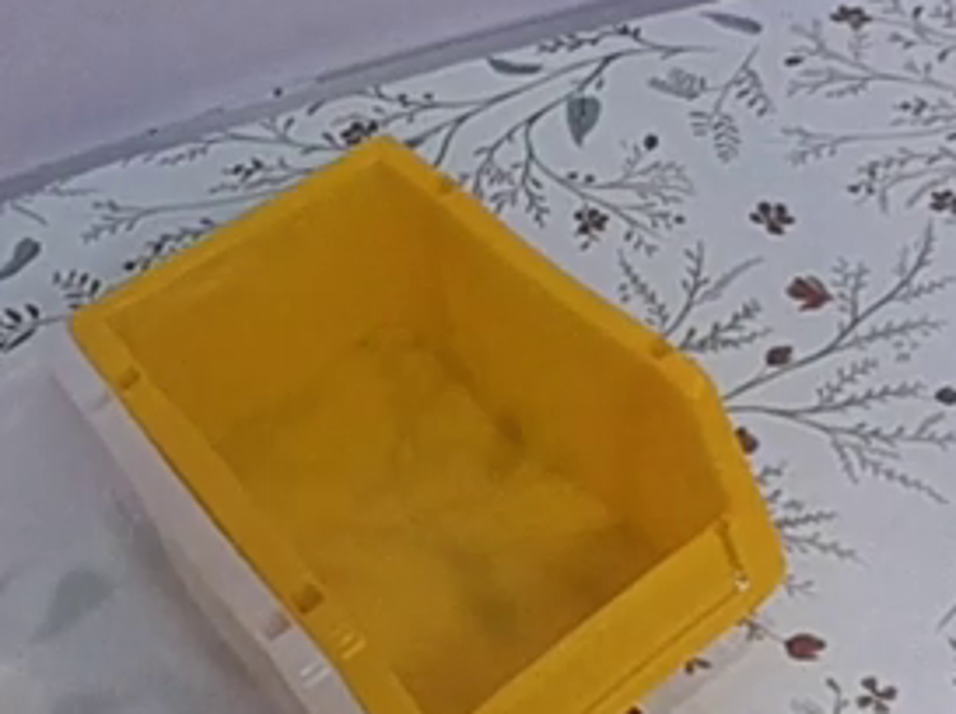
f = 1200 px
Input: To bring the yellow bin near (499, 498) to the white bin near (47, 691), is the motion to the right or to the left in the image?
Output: Left
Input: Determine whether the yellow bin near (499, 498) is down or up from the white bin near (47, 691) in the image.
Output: Up
